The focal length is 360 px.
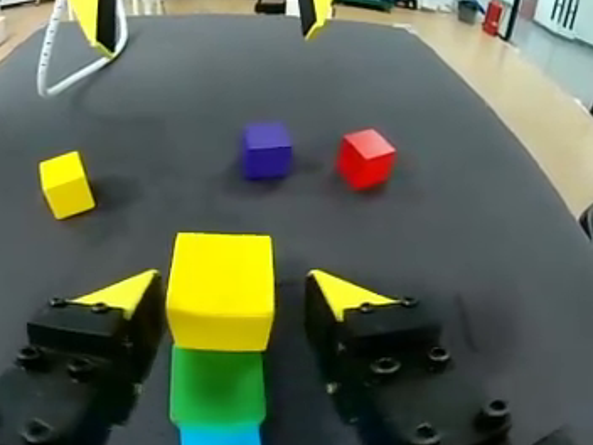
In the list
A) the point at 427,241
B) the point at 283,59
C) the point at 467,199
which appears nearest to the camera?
the point at 427,241

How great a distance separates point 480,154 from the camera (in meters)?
0.320

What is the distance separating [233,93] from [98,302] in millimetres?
297

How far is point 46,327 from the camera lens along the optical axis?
0.213ft

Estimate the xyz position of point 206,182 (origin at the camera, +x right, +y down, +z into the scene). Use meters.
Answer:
(-0.065, -0.028, 0.251)

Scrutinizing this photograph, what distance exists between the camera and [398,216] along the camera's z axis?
9.95 inches

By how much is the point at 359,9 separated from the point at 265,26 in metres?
3.502

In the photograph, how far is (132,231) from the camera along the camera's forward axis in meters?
0.212

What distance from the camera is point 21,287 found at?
0.546ft

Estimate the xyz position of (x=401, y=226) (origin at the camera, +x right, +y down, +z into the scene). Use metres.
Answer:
(0.075, 0.005, 0.247)

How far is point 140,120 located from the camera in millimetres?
289

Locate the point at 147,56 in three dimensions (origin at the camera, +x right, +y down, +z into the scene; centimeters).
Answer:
(-18.3, -20.1, 37.7)

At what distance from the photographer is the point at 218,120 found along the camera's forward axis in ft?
0.992

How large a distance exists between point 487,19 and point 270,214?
4.678 metres

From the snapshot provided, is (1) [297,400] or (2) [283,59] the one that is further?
(2) [283,59]

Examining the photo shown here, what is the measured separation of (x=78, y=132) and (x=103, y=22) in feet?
0.637

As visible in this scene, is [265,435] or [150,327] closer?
[150,327]

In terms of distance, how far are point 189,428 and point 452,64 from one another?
3033mm

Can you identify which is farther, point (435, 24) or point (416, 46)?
point (435, 24)

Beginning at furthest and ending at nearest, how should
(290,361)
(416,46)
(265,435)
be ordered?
(416,46), (290,361), (265,435)

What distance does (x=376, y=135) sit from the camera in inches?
10.43

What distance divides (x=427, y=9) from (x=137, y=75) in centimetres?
449.6

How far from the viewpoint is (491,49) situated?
2.998 metres
